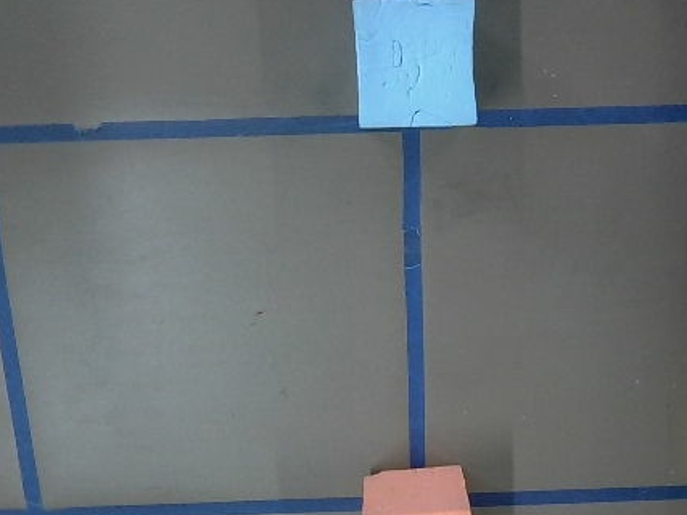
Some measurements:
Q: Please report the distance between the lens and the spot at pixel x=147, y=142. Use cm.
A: 43.8
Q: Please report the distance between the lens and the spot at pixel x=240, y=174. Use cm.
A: 43.8
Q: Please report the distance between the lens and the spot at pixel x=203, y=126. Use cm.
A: 43.4
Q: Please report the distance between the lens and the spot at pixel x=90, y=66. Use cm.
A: 43.2
